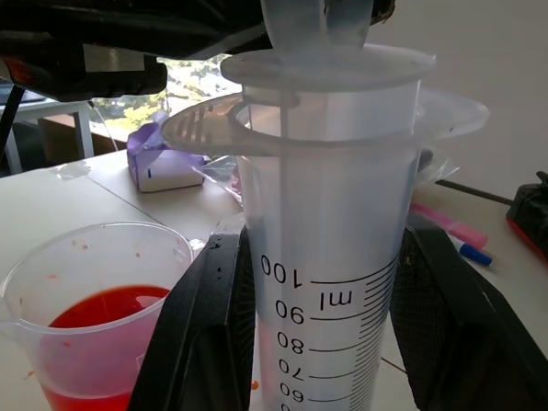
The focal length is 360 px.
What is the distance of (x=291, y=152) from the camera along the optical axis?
6.2cm

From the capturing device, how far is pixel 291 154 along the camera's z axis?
0.204 ft

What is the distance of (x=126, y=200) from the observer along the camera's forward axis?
0.516 metres

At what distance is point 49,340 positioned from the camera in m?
0.158

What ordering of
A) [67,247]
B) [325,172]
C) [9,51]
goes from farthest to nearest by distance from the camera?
[67,247], [9,51], [325,172]

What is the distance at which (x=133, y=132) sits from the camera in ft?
1.875

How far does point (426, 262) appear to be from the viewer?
0.067 m

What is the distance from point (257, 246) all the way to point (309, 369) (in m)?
0.031

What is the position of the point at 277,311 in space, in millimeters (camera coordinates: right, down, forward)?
(1, 23, 79)

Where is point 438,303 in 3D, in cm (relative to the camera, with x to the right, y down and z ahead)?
(2.8, 1.7, 6.2)

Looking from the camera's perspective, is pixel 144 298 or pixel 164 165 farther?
pixel 164 165

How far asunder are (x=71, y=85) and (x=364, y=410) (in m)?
0.116

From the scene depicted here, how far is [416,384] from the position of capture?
69 millimetres

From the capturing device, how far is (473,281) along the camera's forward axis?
0.208 ft

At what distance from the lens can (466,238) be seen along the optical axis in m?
0.438

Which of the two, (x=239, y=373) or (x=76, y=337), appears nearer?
(x=239, y=373)

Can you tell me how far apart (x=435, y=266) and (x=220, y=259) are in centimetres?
4.0

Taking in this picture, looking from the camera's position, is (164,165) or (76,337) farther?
(164,165)

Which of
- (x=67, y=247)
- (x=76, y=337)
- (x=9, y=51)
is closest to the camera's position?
(x=9, y=51)

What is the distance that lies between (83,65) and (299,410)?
0.342ft

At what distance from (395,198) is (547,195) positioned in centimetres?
49.1

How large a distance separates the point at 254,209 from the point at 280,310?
0.075ft

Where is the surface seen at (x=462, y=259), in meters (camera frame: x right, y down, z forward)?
(0.035, 0.010, 0.067)
